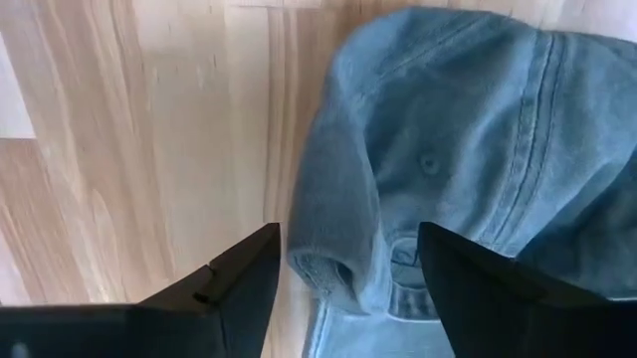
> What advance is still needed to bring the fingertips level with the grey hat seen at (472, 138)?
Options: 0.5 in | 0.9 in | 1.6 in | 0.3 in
0.9 in
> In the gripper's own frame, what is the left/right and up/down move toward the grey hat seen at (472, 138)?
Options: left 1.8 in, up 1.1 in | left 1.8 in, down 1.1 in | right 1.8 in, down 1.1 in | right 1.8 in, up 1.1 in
right 1.8 in, up 1.1 in
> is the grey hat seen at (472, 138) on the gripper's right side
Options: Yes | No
Yes
